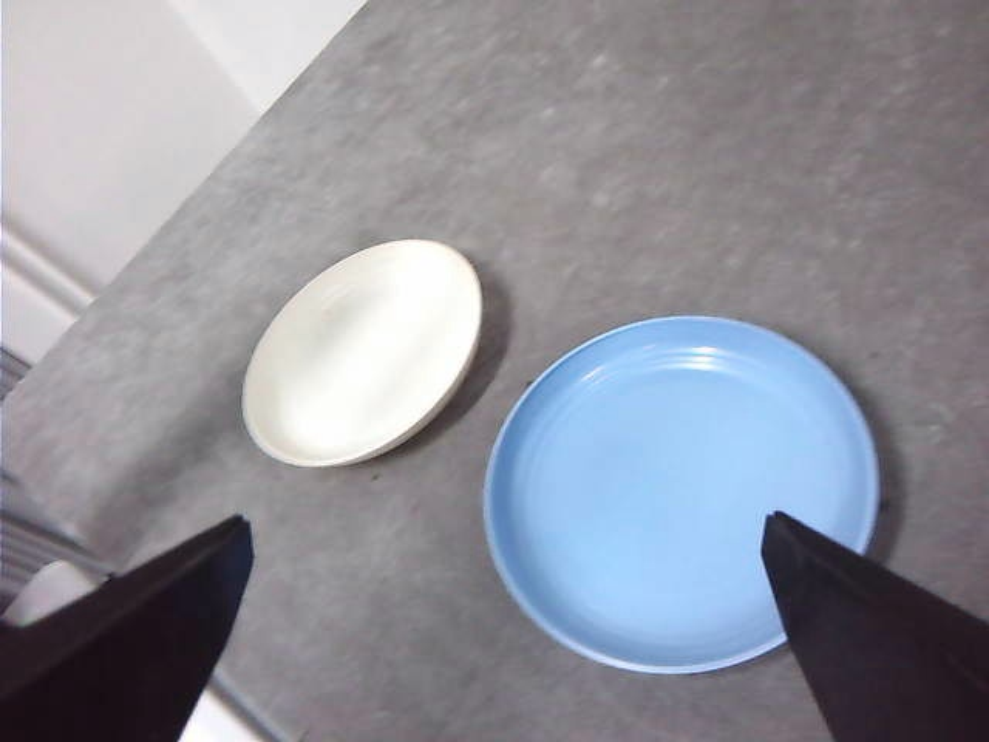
camera-to-blue plate at (x=643, y=459) distance - 0.391 m
the white plate at (x=365, y=354) lateral position vs fingertips - 0.109 m to the left
the white plate at (x=365, y=354) along-axis offset from the jaw tips - 0.401 m
